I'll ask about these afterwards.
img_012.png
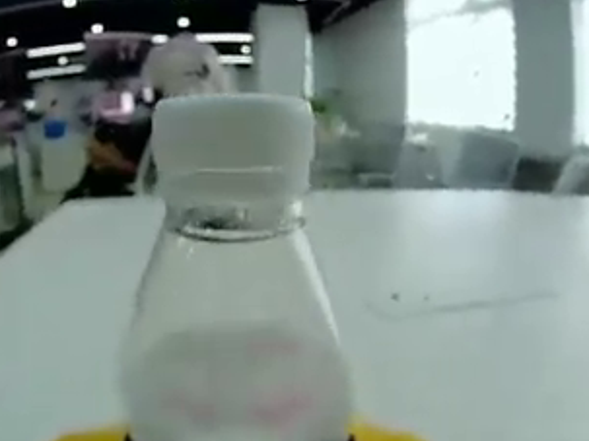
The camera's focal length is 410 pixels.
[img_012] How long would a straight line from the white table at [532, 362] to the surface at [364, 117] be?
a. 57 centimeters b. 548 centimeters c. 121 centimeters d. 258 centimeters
b.
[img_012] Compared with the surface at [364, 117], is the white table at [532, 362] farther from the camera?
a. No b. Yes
a.
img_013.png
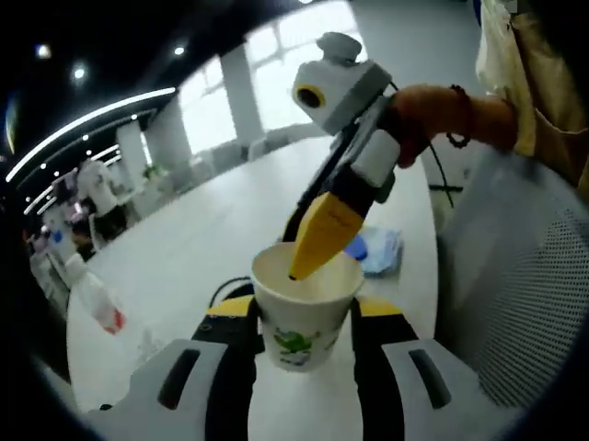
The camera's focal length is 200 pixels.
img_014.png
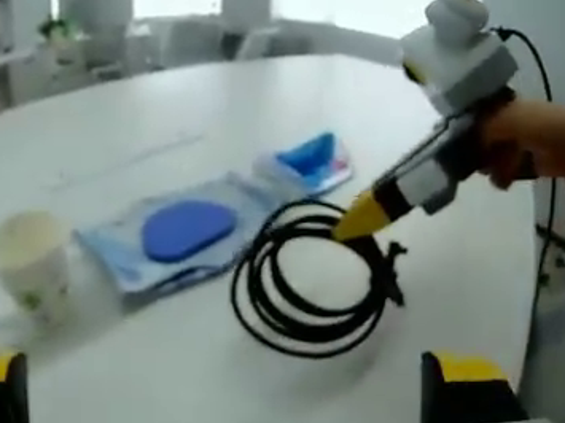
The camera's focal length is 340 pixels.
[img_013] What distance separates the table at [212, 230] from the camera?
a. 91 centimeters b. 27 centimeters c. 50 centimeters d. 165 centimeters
c.
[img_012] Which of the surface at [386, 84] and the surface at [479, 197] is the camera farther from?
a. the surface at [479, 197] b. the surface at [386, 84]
b.
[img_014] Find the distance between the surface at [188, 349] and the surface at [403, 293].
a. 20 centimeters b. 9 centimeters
a.
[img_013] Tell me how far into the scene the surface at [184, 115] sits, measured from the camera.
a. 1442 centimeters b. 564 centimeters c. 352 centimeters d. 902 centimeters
c.
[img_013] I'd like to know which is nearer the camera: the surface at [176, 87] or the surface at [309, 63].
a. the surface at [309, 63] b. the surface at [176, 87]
a.
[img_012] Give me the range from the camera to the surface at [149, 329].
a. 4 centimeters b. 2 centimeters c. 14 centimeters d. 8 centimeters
d.
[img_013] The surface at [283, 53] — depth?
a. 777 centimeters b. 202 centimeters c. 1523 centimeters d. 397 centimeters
b.
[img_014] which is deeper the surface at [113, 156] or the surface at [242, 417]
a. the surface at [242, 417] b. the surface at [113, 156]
b.
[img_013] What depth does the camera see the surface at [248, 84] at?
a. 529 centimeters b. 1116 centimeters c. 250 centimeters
c.
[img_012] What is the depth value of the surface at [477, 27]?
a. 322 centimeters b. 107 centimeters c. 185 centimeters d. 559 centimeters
a.
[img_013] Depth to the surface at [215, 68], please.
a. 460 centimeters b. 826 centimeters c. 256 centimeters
c.
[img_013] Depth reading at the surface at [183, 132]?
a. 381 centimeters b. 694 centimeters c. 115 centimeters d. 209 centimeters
a.
